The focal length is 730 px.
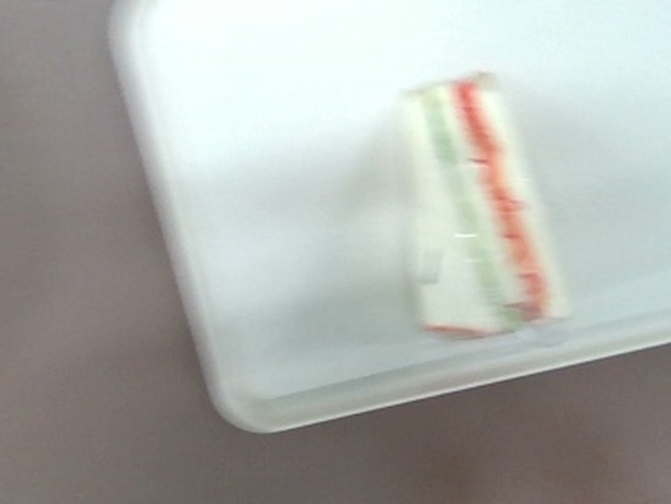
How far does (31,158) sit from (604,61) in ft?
1.038

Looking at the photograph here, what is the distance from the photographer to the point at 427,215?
39.0cm

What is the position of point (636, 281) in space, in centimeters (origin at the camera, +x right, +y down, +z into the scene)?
(18.6, 1.9, 45.3)

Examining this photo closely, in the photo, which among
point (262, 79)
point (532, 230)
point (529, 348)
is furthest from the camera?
point (529, 348)

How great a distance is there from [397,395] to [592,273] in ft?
0.463

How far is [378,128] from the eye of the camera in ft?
1.341

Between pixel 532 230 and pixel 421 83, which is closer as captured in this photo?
pixel 532 230

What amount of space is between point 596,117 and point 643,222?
0.072m

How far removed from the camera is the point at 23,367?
423mm

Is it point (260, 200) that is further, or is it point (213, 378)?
point (213, 378)

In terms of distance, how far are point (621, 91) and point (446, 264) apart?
0.485 ft

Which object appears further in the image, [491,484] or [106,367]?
[491,484]

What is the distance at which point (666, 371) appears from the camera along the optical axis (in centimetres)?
47.5

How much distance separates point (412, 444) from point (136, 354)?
0.609ft

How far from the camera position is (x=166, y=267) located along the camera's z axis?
41.7cm

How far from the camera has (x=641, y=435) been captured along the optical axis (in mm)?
487

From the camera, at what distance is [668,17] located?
0.410 meters

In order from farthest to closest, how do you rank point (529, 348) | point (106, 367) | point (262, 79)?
point (529, 348)
point (106, 367)
point (262, 79)

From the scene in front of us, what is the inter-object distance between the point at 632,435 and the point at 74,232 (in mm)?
380

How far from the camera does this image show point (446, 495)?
0.483 m

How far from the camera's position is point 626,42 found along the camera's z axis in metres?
0.411

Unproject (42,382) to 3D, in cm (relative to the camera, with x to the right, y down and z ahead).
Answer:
(-17.6, 7.8, 42.7)

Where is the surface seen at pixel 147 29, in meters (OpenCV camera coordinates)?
(-0.096, -0.113, 0.380)
